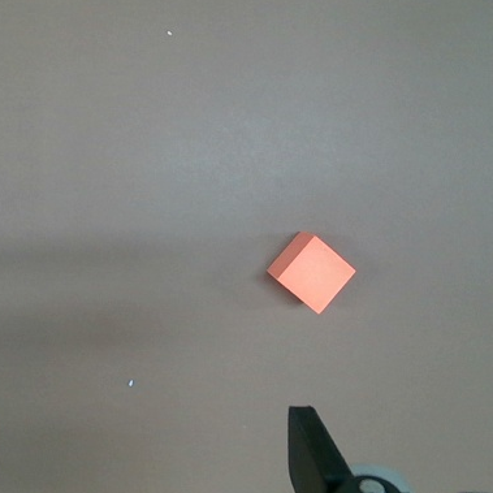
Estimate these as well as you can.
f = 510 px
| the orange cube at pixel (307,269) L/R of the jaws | Right. |
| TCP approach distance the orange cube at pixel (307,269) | 36.1 centimetres. |
